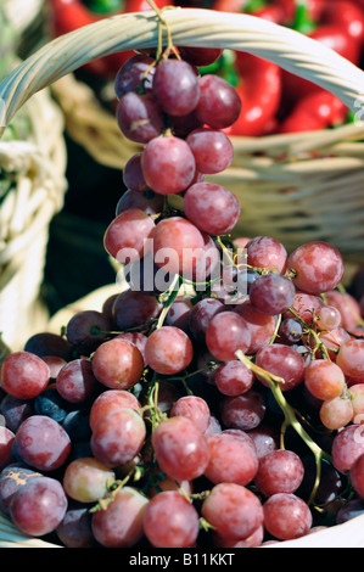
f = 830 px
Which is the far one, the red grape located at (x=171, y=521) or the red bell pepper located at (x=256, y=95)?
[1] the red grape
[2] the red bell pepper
2
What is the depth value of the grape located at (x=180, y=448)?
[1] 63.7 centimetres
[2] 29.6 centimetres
2
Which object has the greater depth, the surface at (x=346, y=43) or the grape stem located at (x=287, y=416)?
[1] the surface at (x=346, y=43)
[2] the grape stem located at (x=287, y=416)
1
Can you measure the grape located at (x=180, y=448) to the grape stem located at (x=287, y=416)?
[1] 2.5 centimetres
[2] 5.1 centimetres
2
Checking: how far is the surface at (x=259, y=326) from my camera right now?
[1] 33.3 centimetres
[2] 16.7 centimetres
1
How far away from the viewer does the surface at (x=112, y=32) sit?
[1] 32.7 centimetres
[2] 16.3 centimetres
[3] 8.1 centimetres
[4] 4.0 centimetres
1
